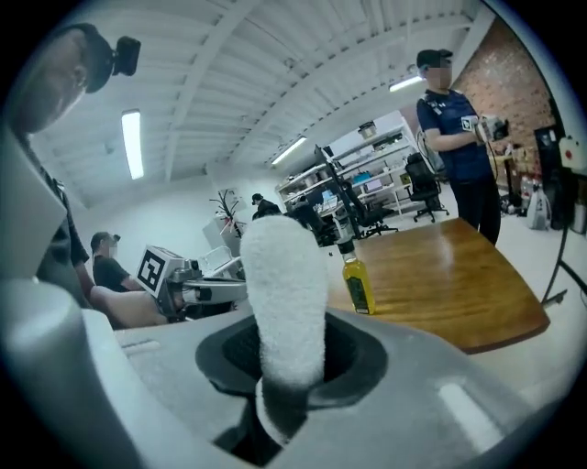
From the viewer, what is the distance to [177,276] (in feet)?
0.57

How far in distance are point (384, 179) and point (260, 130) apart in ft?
12.17

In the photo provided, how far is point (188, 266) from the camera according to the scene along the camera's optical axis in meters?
0.22

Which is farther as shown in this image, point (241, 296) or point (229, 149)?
point (229, 149)

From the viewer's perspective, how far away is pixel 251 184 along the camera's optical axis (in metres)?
3.46

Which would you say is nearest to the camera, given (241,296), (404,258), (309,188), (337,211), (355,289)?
(241,296)

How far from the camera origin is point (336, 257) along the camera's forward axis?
673mm

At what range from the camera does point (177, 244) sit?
204.0cm

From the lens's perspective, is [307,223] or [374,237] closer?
[374,237]

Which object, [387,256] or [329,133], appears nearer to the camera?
[387,256]

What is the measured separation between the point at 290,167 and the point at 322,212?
2.45 meters

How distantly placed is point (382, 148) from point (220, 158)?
3.67 metres

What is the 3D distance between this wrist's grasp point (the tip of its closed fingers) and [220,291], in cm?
14.4

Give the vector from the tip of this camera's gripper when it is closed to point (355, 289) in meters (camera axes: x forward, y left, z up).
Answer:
(0.172, -0.138, -0.064)

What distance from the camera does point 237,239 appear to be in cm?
231.3

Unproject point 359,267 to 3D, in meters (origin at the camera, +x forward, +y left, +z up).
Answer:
(0.267, -0.133, -0.065)

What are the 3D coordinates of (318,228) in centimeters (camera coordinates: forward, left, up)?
(270.7, -46.1, 13.6)

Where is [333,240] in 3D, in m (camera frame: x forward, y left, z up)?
(2.988, -0.836, -0.111)

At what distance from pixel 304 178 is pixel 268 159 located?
4.263ft

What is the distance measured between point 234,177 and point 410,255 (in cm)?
362.9

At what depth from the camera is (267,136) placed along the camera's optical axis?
2727 millimetres

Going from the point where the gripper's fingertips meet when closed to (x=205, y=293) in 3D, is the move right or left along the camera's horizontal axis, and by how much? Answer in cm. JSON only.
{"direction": "left", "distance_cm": 13.0}

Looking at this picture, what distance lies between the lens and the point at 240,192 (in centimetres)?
313.4

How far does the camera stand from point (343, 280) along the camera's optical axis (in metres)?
0.48

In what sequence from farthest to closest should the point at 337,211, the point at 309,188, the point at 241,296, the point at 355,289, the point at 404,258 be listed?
the point at 309,188 → the point at 337,211 → the point at 404,258 → the point at 355,289 → the point at 241,296

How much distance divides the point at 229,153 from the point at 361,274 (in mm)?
3618

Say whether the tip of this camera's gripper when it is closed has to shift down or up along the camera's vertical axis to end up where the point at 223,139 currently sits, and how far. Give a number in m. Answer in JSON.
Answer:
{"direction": "up", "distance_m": 1.926}
